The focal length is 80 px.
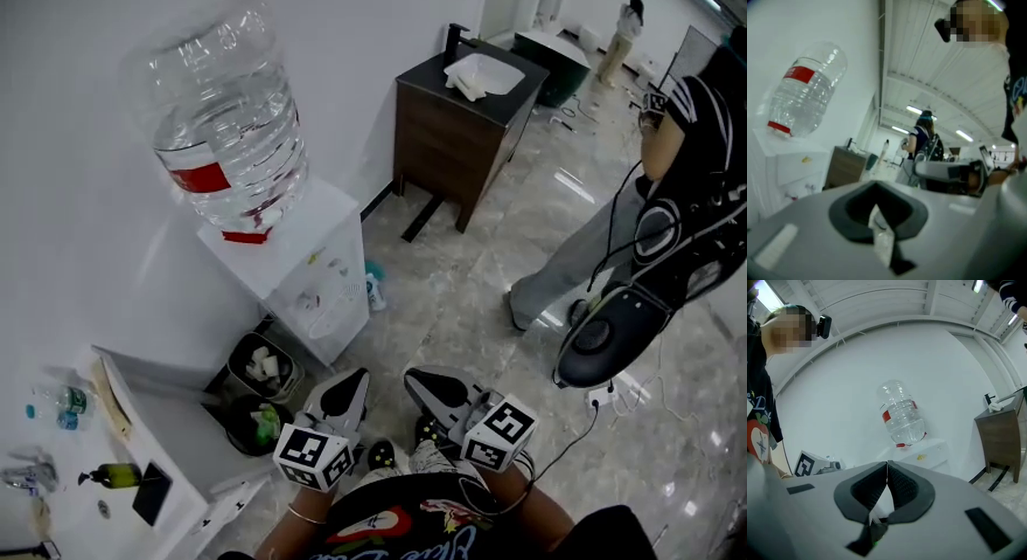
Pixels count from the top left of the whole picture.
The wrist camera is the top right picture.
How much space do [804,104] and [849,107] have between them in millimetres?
969

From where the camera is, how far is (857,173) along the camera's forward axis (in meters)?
1.015

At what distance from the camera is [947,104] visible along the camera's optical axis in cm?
205.7

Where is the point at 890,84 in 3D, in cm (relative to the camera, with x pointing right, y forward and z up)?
(15.2, 233.8, 175.4)

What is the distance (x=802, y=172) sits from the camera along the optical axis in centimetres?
19.2

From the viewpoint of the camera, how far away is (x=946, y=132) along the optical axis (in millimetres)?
3934

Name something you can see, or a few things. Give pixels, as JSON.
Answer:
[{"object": "dispenser", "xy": [790, 163]}]

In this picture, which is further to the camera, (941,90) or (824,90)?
(941,90)

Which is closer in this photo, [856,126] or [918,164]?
[918,164]

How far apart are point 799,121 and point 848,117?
1032mm

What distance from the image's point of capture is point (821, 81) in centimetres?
21.1

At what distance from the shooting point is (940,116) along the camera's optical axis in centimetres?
309.4

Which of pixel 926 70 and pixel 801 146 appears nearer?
pixel 801 146

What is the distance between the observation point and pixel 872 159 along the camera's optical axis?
2885 mm

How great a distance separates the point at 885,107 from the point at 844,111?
301.7 cm

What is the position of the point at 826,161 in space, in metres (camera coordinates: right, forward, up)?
(-0.296, 0.331, -0.108)

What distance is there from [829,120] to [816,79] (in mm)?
639

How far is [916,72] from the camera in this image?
1.653m
